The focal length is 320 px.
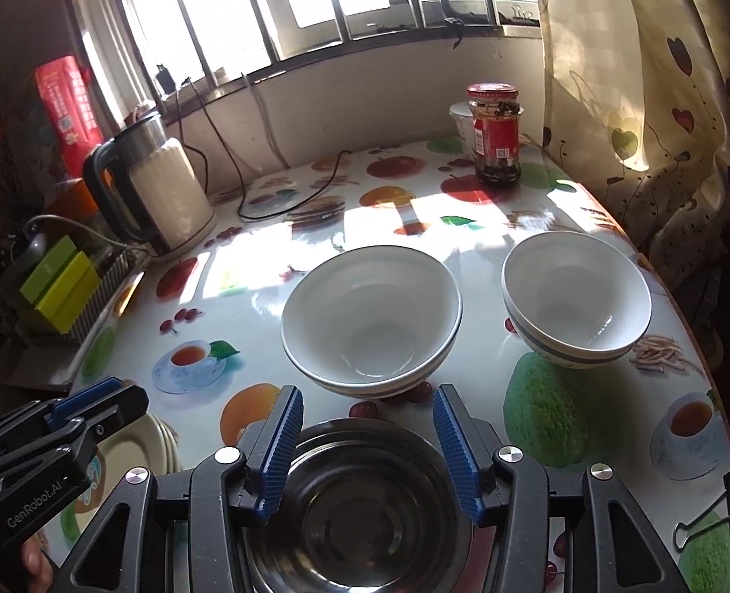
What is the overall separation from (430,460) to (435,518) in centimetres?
3.7

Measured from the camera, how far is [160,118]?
0.383 metres

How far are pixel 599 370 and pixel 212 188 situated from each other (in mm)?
748

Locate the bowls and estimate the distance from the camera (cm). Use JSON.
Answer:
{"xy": [371, 320], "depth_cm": 23.0}

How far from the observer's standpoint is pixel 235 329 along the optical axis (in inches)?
12.28

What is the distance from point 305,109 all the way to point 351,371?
536 mm

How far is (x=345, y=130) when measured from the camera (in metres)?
0.569

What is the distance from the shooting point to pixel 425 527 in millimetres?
145

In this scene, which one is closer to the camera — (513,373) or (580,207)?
(513,373)

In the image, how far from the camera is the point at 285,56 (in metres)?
0.474

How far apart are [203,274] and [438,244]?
311mm

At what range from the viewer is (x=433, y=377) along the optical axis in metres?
0.225

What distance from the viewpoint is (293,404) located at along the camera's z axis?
10.5cm

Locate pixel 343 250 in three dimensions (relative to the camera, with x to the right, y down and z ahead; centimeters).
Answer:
(-2.4, -5.2, 35.9)

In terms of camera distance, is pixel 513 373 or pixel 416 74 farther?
pixel 416 74

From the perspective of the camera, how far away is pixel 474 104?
1.080 feet

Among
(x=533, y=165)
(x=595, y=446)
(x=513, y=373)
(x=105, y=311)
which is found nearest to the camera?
(x=595, y=446)

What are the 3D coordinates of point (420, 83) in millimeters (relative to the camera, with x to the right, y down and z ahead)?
(102, -397, 495)
